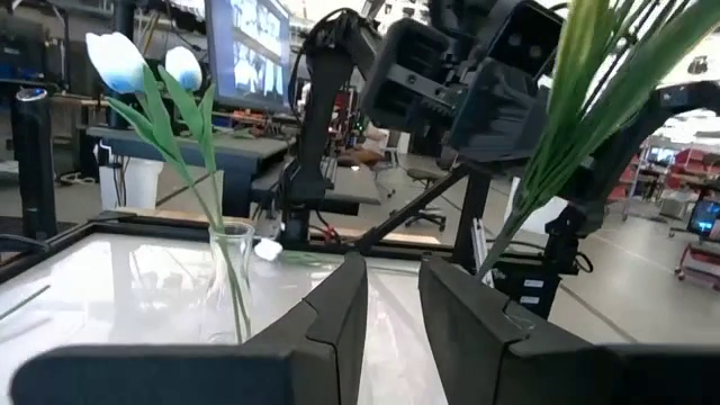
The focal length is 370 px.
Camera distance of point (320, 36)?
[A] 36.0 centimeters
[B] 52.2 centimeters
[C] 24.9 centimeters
[B] 52.2 centimeters
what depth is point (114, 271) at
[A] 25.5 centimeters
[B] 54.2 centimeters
[B] 54.2 centimeters
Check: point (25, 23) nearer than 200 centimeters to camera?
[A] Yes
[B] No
[B] No
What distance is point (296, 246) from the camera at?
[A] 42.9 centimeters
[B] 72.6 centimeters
[B] 72.6 centimeters
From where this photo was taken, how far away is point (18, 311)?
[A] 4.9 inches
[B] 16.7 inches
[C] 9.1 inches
[B] 16.7 inches
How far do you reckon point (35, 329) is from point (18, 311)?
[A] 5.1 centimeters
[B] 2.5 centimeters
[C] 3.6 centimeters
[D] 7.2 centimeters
[A] 5.1 centimeters
